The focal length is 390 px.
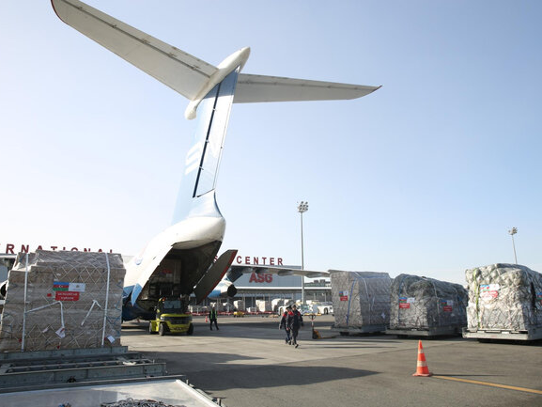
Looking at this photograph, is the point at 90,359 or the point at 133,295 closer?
the point at 90,359

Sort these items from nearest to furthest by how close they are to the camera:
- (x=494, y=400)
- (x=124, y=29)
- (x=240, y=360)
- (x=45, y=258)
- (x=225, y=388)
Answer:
1. (x=494, y=400)
2. (x=225, y=388)
3. (x=45, y=258)
4. (x=240, y=360)
5. (x=124, y=29)

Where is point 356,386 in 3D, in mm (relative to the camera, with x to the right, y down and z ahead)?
(1586, 3399, 7225)

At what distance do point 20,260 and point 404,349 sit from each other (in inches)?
445

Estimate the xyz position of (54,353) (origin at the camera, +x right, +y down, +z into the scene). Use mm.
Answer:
(-4539, 3145, 8233)

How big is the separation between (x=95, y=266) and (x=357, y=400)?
6.53m

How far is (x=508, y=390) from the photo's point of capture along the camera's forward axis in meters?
6.73

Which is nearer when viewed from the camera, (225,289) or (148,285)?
(148,285)

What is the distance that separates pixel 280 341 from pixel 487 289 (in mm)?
8085

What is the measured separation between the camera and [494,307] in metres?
13.9

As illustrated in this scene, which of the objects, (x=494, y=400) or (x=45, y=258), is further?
(x=45, y=258)

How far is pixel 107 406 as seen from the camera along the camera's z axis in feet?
13.8

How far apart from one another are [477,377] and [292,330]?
698cm

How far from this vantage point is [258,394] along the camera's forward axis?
673cm

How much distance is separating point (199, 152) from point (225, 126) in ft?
5.78

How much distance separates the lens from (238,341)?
52.0 feet

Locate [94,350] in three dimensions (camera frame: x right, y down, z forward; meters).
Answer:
(-3.87, 3.22, 8.62)

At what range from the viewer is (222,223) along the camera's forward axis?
1491 cm

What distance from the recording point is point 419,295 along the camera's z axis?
1628 centimetres

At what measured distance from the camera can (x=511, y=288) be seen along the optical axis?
44.7 ft

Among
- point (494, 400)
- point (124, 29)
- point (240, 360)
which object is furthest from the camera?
point (124, 29)

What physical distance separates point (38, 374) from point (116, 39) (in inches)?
444

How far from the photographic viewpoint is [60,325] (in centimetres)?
856
